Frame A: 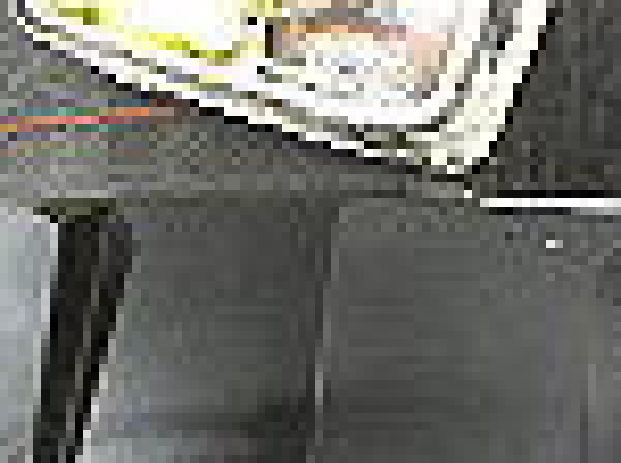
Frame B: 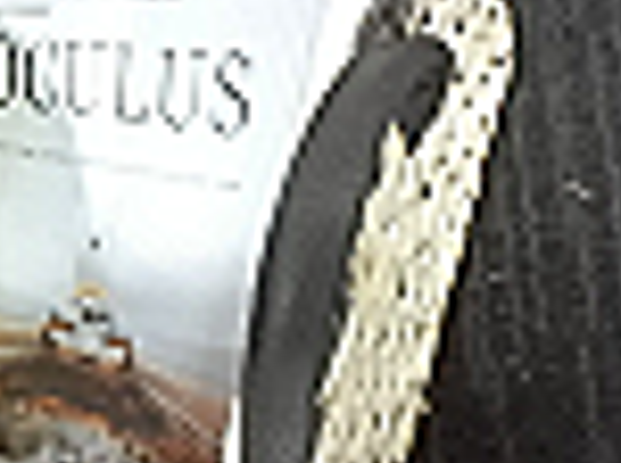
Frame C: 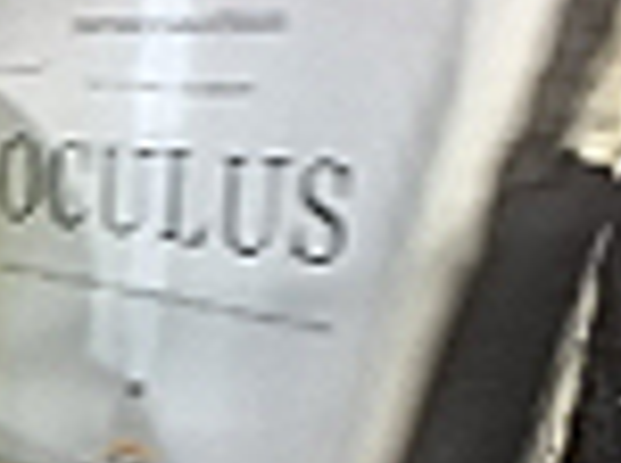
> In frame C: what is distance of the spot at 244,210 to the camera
7.6 in
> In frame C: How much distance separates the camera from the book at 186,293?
8.0 in
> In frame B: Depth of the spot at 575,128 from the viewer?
13.0 in
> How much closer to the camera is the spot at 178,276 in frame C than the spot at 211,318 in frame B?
1.9 in
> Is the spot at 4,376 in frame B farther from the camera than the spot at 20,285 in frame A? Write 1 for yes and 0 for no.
0
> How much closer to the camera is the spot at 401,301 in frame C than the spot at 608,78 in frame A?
18.3 in
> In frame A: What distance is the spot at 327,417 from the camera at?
15.4 in
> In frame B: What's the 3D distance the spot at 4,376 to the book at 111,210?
3.9 in
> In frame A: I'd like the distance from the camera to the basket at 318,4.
24.7 in
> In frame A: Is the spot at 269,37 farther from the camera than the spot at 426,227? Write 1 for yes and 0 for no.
1
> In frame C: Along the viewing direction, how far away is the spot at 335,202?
7.3 in
